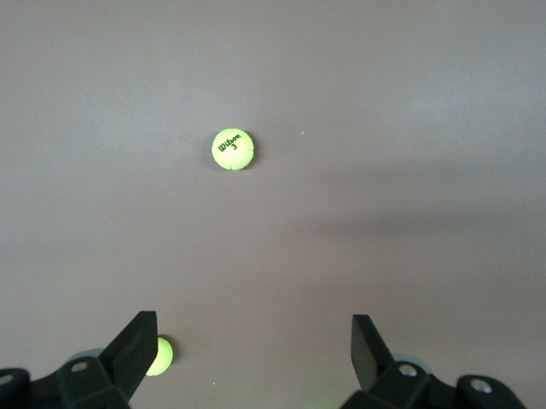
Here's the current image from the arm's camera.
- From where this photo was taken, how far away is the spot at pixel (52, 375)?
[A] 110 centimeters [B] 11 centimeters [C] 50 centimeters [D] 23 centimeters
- B
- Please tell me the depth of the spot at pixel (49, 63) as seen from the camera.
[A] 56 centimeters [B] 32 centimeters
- A
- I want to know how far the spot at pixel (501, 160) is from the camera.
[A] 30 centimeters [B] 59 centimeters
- B
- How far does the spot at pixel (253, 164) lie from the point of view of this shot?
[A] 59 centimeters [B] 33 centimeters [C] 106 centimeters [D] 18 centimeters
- A
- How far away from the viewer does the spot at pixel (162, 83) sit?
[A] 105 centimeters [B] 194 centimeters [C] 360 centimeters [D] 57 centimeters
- D
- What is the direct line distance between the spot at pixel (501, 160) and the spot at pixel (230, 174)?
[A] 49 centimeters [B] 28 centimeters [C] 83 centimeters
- A
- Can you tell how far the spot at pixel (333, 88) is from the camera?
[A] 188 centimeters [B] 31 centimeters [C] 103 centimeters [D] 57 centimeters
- D
